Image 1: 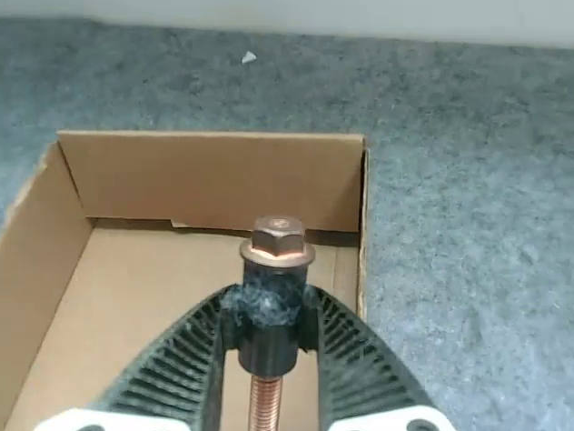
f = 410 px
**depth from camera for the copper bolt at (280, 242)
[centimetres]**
I'd estimate 9.9 centimetres.

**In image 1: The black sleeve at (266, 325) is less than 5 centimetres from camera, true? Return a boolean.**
false

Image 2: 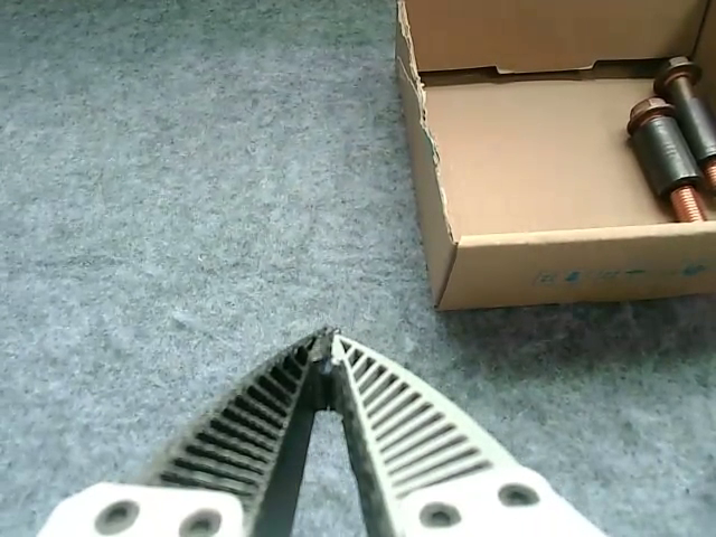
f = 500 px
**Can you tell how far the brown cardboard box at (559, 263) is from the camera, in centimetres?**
I'd estimate 16.9 centimetres.

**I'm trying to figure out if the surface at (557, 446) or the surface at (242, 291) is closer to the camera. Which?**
The surface at (557, 446) is closer.

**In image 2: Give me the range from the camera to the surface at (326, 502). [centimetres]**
I'd estimate 16.9 centimetres.

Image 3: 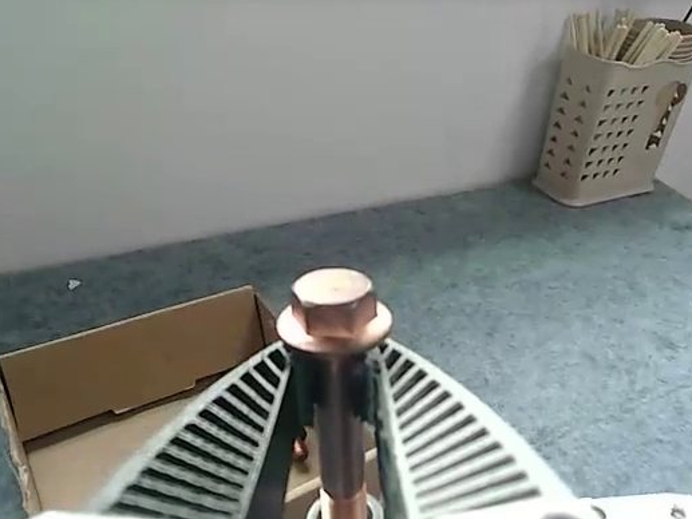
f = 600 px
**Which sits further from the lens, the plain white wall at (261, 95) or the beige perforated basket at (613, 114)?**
The beige perforated basket, by depth.

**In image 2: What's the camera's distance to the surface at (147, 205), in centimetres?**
Roughly 23.1 centimetres from the viewpoint.

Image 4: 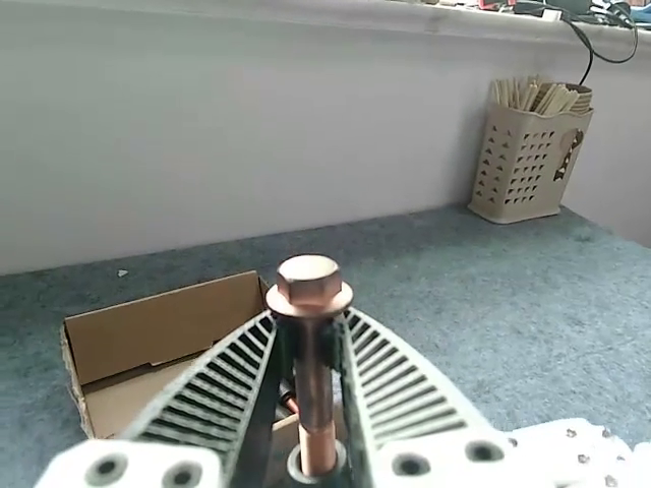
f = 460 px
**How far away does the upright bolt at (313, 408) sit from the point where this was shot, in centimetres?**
Depth: 13.2 centimetres.

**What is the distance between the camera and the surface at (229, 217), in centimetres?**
About 53.4 centimetres from the camera.

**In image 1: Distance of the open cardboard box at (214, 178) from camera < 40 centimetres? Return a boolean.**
true

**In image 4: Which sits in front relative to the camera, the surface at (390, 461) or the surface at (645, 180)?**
The surface at (390, 461), it seems.

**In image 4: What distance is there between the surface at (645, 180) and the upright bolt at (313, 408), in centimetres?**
They're about 99.5 centimetres apart.

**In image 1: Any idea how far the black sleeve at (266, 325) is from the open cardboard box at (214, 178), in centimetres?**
Estimated: 10.9 centimetres.

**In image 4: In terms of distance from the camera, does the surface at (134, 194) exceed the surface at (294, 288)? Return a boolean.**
true

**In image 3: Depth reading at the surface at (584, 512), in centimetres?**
Around 7.4 centimetres.

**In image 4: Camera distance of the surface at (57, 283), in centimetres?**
43.3 centimetres from the camera.

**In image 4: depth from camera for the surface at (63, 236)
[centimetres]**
Maybe 45.7 centimetres.

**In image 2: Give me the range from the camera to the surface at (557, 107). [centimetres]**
Close to 25.2 centimetres.

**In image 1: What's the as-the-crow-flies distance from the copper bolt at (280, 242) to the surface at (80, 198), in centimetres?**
Just about 16.2 centimetres.

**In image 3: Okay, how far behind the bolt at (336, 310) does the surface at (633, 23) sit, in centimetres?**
That's about 50.9 centimetres.

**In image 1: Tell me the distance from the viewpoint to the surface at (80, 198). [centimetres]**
22.0 centimetres from the camera.

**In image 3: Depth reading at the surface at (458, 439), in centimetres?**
Roughly 9.0 centimetres.

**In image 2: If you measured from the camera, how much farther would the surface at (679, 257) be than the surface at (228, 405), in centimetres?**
The surface at (679, 257) is 7.4 centimetres farther back.

